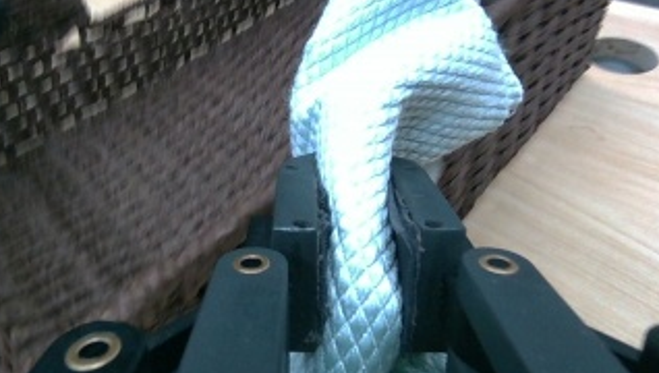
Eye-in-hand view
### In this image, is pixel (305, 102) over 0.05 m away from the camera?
Yes.

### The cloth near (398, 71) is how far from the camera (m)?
0.091 m.

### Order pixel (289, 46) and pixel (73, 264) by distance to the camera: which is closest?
Pixel (73, 264).

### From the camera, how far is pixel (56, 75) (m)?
0.306 m.

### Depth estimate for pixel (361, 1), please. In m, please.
0.095 m.

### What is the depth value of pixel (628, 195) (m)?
0.263 m.

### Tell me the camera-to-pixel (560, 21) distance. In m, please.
0.240 m.

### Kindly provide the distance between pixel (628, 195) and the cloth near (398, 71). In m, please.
0.234 m.

